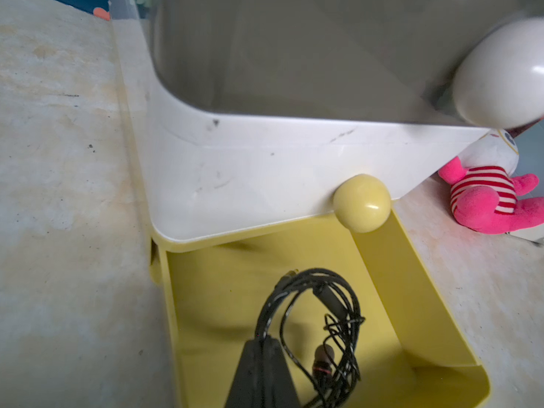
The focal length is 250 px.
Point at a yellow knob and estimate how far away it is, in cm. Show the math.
Pixel: (362, 197)
Endpoints: (347, 180), (378, 227)
Size in pixels = √((378 - 347)² + (227 - 180)²) = 56 px
Real size ≈ 2.7 cm
Distance from the camera = focal length · real size / size in pixels = 250 · 2.7 / 56 = 12.1 cm
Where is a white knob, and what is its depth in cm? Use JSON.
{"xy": [517, 74], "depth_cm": 6.8}
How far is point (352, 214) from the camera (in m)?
0.124
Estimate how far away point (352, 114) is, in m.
0.085
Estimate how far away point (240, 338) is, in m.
0.177
